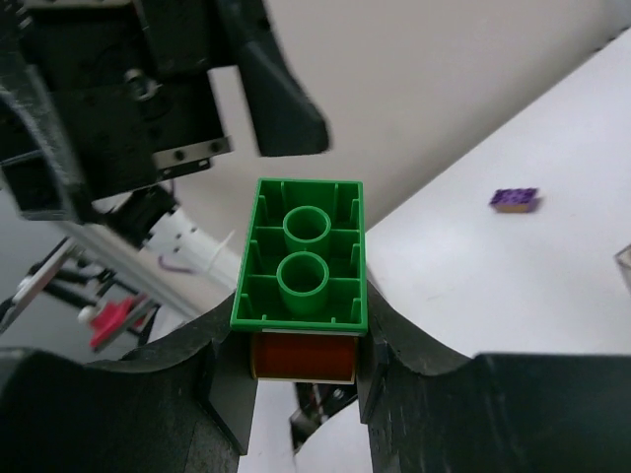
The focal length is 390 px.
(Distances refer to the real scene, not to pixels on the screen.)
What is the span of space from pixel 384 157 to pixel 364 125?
78mm

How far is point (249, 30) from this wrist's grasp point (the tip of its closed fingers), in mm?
123

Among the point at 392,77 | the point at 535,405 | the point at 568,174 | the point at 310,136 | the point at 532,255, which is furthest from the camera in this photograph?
the point at 392,77

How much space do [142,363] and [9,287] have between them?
2.83m

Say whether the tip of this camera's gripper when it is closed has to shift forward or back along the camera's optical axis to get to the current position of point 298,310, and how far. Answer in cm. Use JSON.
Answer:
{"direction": "back", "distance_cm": 5.0}

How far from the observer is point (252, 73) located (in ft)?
0.60

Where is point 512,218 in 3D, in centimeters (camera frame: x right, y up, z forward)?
(27.7, 2.3, 56.7)

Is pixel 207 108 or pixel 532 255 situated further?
pixel 532 255

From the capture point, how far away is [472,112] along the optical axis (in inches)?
30.96

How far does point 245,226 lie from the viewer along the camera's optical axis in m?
0.80

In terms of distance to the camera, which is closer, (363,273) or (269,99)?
(363,273)

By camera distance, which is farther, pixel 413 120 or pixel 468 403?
pixel 413 120

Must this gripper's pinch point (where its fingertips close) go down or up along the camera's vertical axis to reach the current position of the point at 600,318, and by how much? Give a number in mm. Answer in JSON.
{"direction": "down", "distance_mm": 69}

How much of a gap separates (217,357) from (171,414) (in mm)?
21

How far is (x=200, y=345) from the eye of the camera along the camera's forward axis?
0.08 meters

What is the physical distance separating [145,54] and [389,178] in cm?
66.3

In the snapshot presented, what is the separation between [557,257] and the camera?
18.68 inches

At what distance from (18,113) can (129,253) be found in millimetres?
642

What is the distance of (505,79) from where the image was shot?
2.521ft

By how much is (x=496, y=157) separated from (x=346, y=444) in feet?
1.75

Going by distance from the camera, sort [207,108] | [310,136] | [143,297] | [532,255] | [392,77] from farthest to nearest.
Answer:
[143,297] > [392,77] > [532,255] > [207,108] > [310,136]

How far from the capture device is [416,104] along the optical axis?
76.0 cm

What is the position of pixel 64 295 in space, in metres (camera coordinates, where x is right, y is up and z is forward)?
(-0.905, -0.214, 1.334)

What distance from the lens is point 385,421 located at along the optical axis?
0.06m

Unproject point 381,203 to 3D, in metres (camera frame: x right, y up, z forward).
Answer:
(0.122, 0.065, 0.835)

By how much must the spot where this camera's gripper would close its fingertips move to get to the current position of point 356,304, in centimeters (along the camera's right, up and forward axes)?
(1.5, 0.0, -4.4)

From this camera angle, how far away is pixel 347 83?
0.72m
